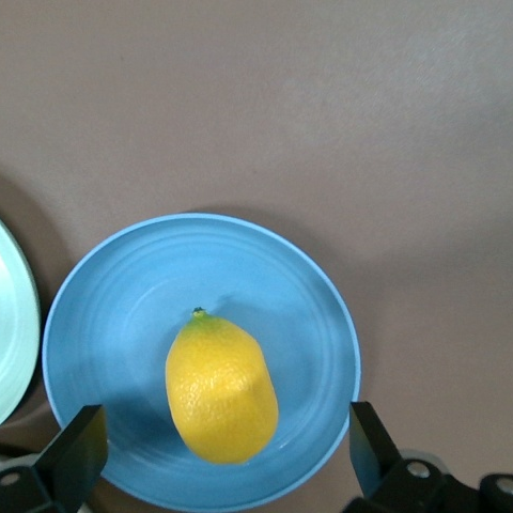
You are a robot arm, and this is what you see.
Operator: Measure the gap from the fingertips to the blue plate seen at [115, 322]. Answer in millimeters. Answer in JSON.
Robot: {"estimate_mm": 133}
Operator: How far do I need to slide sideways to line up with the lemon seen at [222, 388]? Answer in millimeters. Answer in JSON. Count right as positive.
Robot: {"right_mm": -6}
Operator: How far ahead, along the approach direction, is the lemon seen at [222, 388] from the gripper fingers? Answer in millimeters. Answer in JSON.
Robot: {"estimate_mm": 54}
